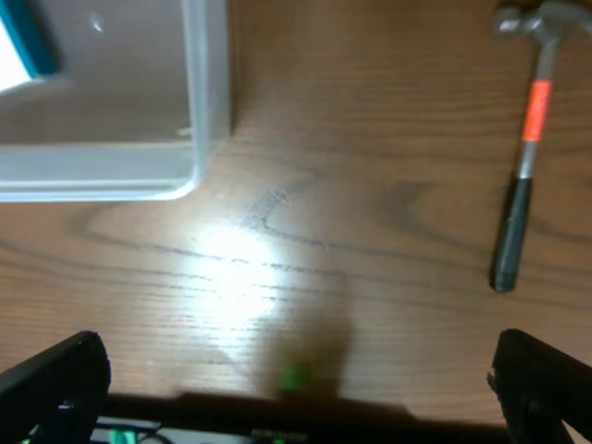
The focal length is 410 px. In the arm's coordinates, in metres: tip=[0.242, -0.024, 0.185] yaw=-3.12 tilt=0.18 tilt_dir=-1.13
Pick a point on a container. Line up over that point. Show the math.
Container: at (109, 133)
Going straight down, the gripper lands at: (315, 188)
Gap right in the image ≈ -0.146 m
Gap up in the image ≈ 0.036 m
Image right, in the arm's axes = (cos(yaw), sin(yaw)) = (cos(-3.12), sin(-3.12)) = (-1.000, -0.022)
Image up, in the arm's axes = (-sin(yaw), cos(yaw)) = (0.022, -1.000)
Move = gap right · image right + gap up · image up = -0.146 · (-1.000, -0.022) + 0.036 · (0.022, -1.000) = (0.147, -0.033) m
Target = tip + move = (0.242, -0.024) + (0.147, -0.033) = (0.389, -0.057) m
Distance to move = √(0.147² + (-0.033)²) = 0.151 m
Lined up to begin with (within 0.02 m)? 0.151 ≥ 0.02, so no
